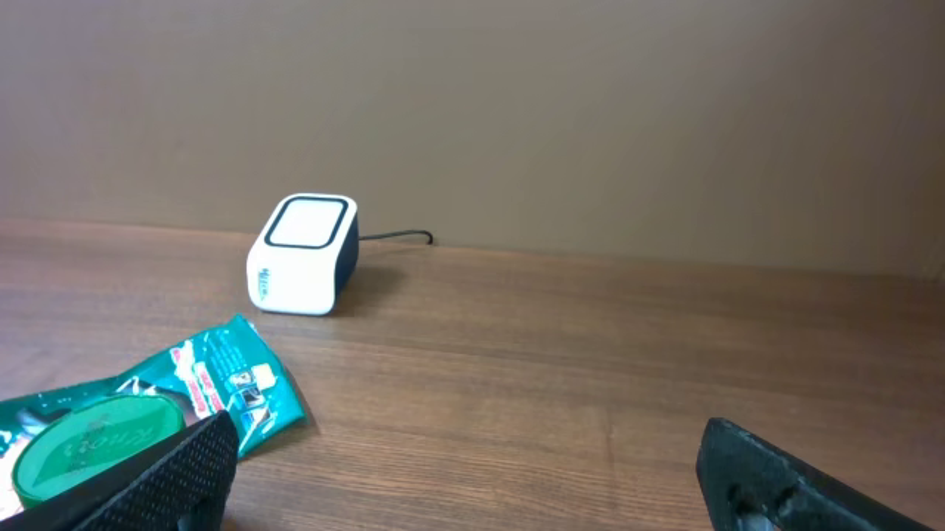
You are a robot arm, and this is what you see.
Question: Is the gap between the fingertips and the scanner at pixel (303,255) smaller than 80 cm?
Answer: Yep

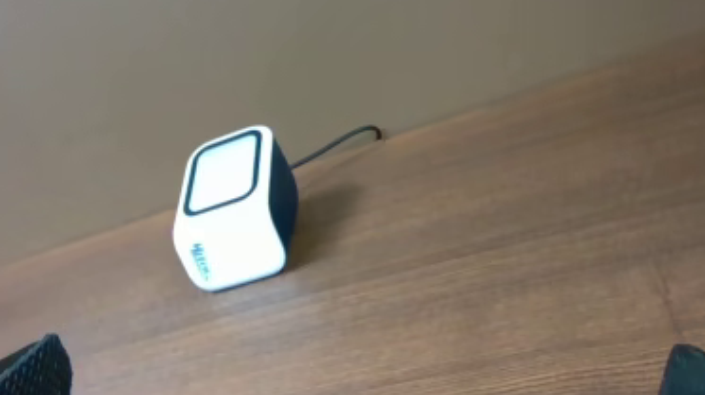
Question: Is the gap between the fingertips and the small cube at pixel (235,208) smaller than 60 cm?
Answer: Yep

